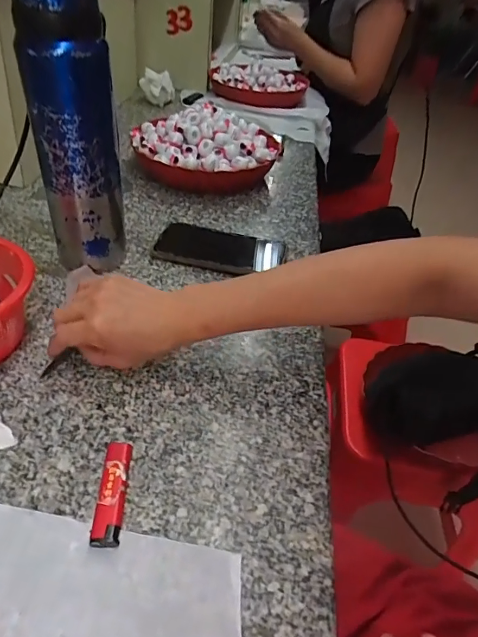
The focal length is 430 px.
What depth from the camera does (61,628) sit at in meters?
0.236

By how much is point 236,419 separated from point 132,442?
9.0 cm

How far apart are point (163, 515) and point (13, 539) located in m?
0.098

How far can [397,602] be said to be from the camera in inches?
14.37

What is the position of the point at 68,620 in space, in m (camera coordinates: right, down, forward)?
(-0.100, 0.178, 0.239)

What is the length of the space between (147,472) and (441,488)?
1.699 ft

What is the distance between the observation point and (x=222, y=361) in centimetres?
41.7

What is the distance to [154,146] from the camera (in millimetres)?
672

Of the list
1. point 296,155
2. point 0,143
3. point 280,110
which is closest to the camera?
point 0,143

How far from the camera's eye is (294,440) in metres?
0.356

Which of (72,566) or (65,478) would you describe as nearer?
(72,566)

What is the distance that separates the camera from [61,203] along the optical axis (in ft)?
1.470

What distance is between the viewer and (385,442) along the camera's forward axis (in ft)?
2.102

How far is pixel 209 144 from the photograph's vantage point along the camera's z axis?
667 millimetres

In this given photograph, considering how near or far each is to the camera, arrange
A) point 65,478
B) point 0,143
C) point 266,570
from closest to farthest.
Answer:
point 266,570
point 65,478
point 0,143

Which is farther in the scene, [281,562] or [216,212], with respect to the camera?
[216,212]

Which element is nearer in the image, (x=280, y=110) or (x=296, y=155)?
(x=296, y=155)

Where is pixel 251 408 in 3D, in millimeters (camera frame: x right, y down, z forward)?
(11, 81, 377)

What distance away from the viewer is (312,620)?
0.840 feet

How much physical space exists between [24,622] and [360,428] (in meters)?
0.523

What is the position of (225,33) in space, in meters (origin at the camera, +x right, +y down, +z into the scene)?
(-0.046, -0.922, 1.445)

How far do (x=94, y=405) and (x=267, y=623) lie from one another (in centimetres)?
21.1

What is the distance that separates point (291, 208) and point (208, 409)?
414mm
